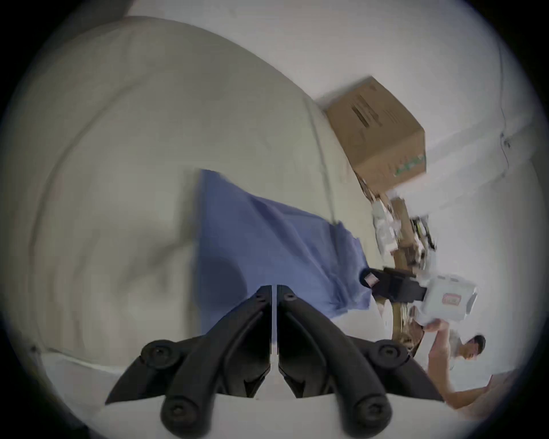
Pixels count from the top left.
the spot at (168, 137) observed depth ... 0.159 m.
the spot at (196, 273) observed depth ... 0.133 m.
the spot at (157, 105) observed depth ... 0.154 m.
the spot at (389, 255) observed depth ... 0.840 m.
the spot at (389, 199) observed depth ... 1.409 m.
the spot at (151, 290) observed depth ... 0.107 m.
